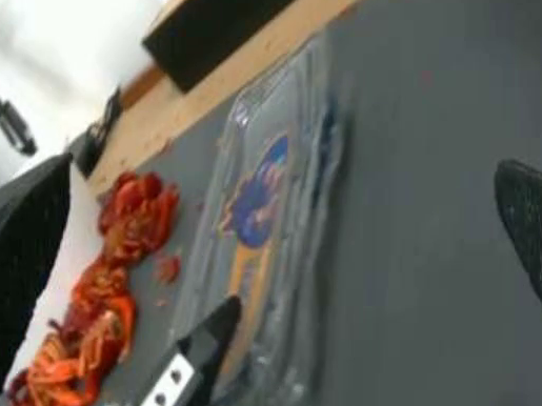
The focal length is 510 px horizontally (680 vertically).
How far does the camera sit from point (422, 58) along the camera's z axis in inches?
15.50

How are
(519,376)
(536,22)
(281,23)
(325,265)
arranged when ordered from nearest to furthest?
(519,376)
(325,265)
(536,22)
(281,23)

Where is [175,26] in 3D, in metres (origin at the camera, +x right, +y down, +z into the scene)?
(-0.126, -0.173, 0.652)

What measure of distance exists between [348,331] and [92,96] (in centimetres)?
77.2

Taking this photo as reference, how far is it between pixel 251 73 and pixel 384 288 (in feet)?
1.12

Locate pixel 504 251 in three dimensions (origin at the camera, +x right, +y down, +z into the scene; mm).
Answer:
(109, 17, 248)

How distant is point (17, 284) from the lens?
0.294 ft

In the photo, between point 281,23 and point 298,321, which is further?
point 281,23

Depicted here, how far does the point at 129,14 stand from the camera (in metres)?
0.83

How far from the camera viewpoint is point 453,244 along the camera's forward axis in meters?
0.27

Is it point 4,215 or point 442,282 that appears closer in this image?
point 4,215

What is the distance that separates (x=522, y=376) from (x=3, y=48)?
951 millimetres

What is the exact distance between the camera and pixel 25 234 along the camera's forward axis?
9.3 centimetres

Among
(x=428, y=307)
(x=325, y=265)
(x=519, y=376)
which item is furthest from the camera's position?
(x=325, y=265)

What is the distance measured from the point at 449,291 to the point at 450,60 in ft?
0.57

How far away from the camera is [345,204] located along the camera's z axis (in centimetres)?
32.4

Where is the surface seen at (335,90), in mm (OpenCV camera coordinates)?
(53, -70, 426)

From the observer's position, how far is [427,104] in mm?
352

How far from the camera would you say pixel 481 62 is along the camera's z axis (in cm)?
35.5

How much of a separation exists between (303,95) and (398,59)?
84mm

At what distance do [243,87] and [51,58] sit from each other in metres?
0.51

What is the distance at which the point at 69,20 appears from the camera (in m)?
0.85

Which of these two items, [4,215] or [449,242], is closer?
[4,215]
